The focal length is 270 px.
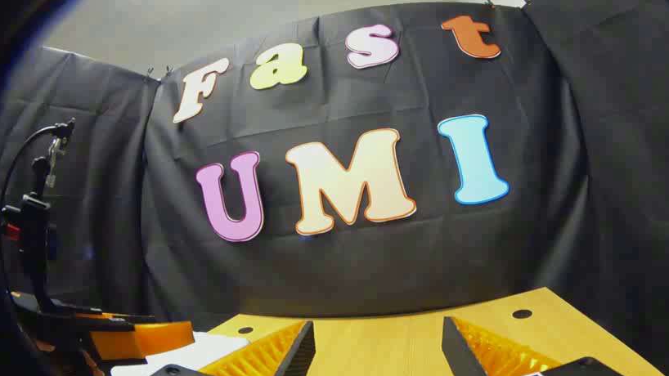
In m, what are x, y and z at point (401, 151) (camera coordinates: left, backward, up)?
(-0.197, -0.758, 0.126)

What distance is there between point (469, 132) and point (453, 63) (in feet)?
1.036

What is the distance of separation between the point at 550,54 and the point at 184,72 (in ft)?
5.401

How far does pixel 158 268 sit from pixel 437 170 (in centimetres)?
124.7

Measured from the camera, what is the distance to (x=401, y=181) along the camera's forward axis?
74.4cm

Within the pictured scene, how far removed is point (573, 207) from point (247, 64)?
138.0 centimetres

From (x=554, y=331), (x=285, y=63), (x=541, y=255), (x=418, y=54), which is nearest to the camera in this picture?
(x=554, y=331)

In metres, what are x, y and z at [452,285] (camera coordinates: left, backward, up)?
(-0.345, -0.666, -0.328)

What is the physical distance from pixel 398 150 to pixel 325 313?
0.637 metres

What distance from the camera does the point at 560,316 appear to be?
387mm

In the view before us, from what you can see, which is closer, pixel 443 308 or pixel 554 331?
pixel 554 331

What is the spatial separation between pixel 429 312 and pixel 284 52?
1.199 meters

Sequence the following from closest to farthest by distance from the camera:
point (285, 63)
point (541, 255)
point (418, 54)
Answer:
point (541, 255), point (418, 54), point (285, 63)

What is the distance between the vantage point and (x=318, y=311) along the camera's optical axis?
0.777 metres

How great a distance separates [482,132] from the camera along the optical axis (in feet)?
2.275

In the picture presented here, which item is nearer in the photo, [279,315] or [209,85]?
[279,315]

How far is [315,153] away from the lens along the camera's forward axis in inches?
32.29

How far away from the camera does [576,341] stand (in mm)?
269

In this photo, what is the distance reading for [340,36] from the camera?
34.72 inches

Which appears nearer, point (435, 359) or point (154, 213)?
point (435, 359)

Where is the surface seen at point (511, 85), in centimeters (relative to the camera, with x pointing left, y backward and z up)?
(-58.3, -68.3, 42.5)

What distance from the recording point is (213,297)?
0.883 m

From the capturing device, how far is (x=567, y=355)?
24.5 centimetres
